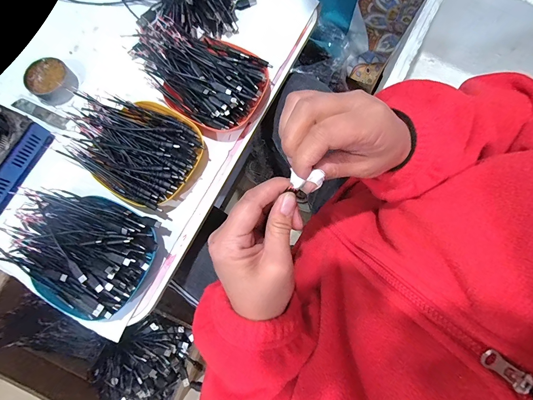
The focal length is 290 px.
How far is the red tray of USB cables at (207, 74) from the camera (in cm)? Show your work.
Edge pixels: (129, 51), (259, 103)
Real span ~ 20.6 cm
Span in the image = sqrt((259 - 129)**2 + (103 - 51)**2) = 140 px
Distance = focal length * real span / span in the image = 290 * 20.6 / 140 = 42.7 cm
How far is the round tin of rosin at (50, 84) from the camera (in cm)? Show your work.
Edge pixels: (29, 65), (73, 96)
Real span ~ 8.2 cm
Span in the image = sqrt((73 - 29)**2 + (96 - 65)**2) = 54 px
Distance = focal length * real span / span in the image = 290 * 8.2 / 54 = 44.0 cm
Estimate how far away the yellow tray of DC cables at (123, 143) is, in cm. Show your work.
Edge pixels: (71, 119), (204, 154)
Real span ~ 18.9 cm
Span in the image = sqrt((204 - 71)**2 + (154 - 119)**2) = 138 px
Distance = focal length * real span / span in the image = 290 * 18.9 / 138 = 39.7 cm
